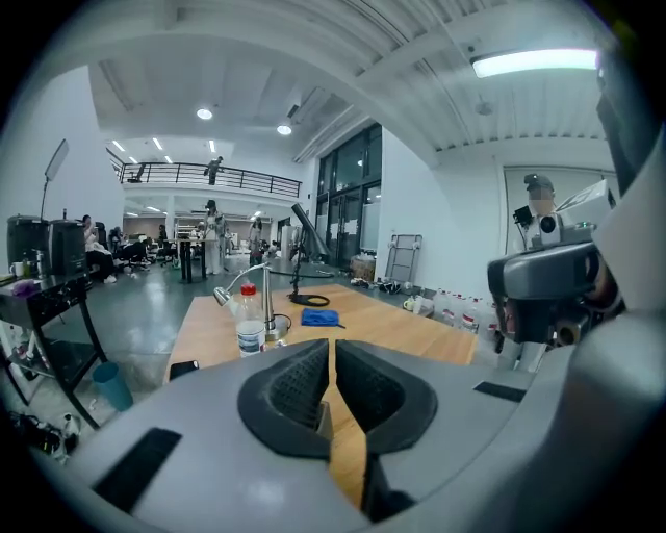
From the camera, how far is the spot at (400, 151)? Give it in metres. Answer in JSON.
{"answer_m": 2.839}
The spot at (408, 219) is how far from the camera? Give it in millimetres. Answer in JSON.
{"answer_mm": 2863}
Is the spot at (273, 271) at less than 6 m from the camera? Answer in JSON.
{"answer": true}
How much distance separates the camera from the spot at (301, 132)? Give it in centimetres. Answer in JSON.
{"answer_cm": 444.4}
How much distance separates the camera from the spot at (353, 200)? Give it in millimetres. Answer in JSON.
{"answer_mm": 4484}
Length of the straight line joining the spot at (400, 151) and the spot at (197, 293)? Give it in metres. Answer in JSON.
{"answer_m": 4.566}
